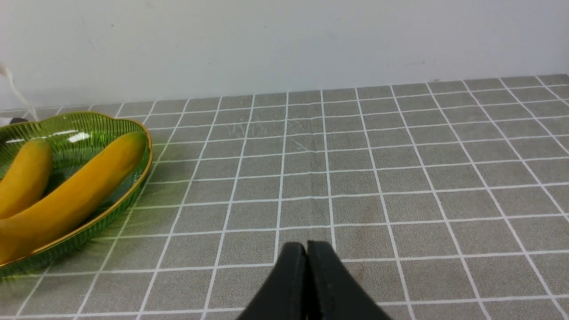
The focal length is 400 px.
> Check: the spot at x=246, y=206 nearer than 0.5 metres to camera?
Yep
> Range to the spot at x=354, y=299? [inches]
Looks like 3.2 inches.
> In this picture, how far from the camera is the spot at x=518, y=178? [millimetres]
I'd say 383 millimetres.
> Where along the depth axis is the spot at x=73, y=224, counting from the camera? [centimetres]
33.9 centimetres or so.
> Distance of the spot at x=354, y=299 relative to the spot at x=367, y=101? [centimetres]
Looks like 47.4 centimetres.
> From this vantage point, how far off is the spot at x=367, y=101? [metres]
Maybe 0.534 metres.
